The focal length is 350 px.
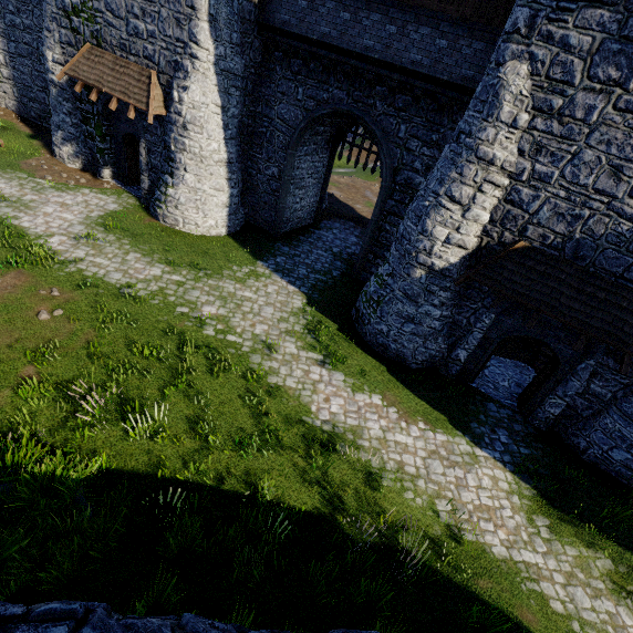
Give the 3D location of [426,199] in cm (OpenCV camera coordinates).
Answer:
(338, -354, 1081)

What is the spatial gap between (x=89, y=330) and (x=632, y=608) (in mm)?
15456

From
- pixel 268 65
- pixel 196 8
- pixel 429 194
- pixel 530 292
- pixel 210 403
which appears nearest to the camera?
pixel 210 403

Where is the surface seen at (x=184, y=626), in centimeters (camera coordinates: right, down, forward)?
(-124, 293, 329)

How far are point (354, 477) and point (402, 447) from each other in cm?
185

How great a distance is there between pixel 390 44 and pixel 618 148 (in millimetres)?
8293

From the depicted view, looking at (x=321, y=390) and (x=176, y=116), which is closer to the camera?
(x=321, y=390)

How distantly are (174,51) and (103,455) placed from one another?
1471 centimetres

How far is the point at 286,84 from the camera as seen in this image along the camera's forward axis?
15644mm

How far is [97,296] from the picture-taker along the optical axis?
470 inches

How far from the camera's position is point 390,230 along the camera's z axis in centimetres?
1565

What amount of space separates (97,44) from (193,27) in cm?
592

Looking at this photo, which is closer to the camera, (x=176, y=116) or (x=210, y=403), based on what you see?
(x=210, y=403)

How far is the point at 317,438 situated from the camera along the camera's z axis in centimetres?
943

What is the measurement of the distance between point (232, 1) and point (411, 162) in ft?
28.8

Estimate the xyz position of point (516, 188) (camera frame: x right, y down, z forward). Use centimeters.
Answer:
(560, -356, 983)

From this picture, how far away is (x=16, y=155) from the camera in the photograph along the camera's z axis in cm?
1865

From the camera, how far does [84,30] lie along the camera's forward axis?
16.2m

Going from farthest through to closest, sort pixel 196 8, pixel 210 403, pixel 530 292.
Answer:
pixel 196 8 > pixel 530 292 > pixel 210 403

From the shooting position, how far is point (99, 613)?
3180 mm

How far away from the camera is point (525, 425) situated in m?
11.7

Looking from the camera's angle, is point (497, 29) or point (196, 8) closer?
point (497, 29)

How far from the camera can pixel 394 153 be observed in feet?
47.0
